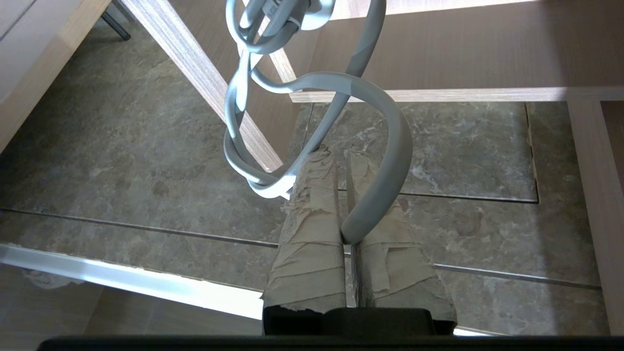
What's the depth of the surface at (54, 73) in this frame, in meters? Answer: 0.611 meters
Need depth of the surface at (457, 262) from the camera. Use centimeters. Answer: 35.0 centimeters
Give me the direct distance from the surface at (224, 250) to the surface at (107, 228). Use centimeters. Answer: 22.9 centimeters
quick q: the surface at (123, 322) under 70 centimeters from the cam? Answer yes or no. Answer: no
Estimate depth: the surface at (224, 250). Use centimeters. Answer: 43.5 centimeters
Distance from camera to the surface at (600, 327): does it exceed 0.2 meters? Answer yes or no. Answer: yes
